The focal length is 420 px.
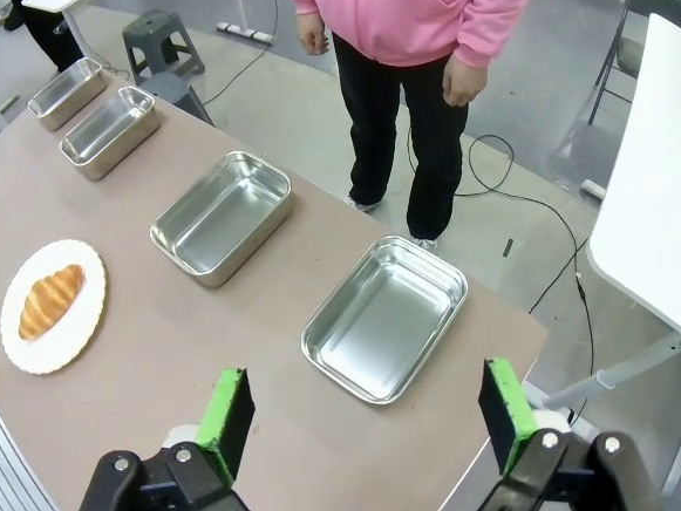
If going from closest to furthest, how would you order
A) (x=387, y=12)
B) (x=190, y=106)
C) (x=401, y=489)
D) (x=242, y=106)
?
(x=401, y=489)
(x=387, y=12)
(x=190, y=106)
(x=242, y=106)

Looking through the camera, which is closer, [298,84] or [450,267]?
[450,267]

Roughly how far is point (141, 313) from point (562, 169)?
1855 millimetres

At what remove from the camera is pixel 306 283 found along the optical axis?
0.545m

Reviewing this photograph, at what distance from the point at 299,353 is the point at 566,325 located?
1268mm

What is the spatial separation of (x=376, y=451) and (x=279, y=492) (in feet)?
0.393

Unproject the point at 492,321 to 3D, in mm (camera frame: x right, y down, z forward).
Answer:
(192, 83, 504)

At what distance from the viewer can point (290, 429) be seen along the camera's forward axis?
0.454 meters

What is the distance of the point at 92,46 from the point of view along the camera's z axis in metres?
2.631

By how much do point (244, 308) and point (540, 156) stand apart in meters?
1.743

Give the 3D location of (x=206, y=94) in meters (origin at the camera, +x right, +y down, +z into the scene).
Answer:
(-0.750, -0.904, 2.171)

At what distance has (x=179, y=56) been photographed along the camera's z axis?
7.589 ft

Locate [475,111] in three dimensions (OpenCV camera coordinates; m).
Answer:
(0.676, -0.722, 1.965)

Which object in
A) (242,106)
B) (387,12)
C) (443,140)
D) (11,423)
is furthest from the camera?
(242,106)

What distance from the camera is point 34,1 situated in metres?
1.142

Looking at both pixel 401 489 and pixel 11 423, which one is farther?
pixel 11 423

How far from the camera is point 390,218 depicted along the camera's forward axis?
1.643m

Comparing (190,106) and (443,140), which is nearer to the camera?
(443,140)

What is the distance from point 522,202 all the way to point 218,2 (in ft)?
8.585

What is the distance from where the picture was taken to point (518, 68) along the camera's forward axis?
215.3 cm

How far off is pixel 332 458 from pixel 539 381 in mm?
1133

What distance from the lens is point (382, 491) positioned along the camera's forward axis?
0.414m

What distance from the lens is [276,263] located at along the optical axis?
562 mm
